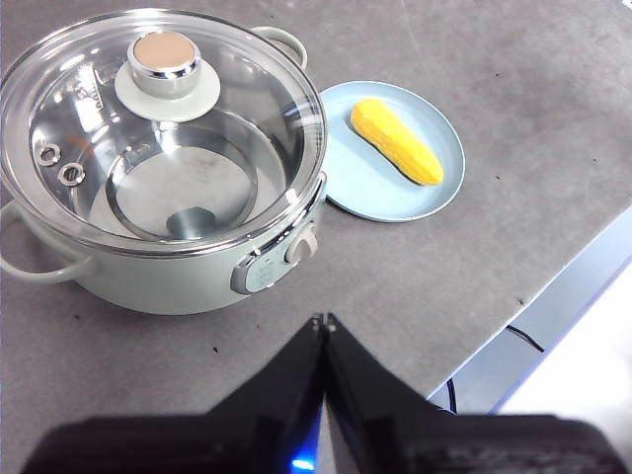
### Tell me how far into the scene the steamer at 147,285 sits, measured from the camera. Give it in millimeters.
326

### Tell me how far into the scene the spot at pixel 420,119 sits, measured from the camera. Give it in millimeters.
556

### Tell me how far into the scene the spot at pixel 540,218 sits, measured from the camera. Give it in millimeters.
530

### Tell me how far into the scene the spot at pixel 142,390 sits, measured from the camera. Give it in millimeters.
375

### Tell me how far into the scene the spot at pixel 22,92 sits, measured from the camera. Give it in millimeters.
332

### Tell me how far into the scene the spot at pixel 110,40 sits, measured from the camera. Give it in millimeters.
370

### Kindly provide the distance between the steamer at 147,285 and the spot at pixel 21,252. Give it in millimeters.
174

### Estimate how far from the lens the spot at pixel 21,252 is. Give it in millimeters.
412

